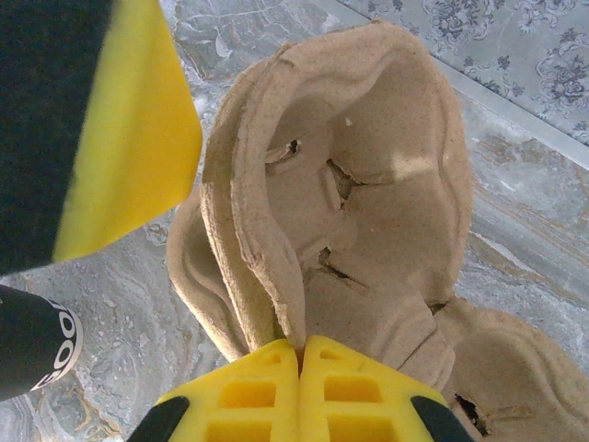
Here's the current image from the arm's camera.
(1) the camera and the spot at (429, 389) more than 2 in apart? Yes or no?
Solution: yes
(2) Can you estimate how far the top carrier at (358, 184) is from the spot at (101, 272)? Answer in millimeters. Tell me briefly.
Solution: The straight-line distance between the spot at (101, 272) and the top carrier at (358, 184) is 242 mm.
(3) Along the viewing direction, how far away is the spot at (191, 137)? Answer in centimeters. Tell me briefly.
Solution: Relative to the camera, the spot at (191, 137) sits at a depth of 7 cm.
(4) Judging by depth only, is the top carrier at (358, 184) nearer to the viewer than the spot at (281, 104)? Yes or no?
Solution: no
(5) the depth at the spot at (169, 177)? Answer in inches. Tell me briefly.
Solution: From the lens, the spot at (169, 177) is about 2 in away.
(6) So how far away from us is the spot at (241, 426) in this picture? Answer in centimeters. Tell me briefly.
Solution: Measured from the camera, the spot at (241, 426) is 6 cm away.
